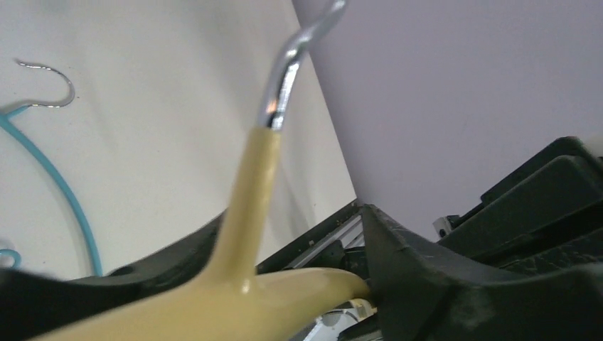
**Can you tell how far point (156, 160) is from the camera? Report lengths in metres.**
around 0.403 m

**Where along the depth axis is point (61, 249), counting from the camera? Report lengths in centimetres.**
around 30.3 cm

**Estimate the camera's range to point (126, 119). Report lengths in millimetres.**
around 384 mm

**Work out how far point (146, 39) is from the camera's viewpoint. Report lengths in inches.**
around 17.0 in

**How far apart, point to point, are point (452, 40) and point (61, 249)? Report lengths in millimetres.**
around 776 mm

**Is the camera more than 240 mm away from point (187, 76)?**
yes

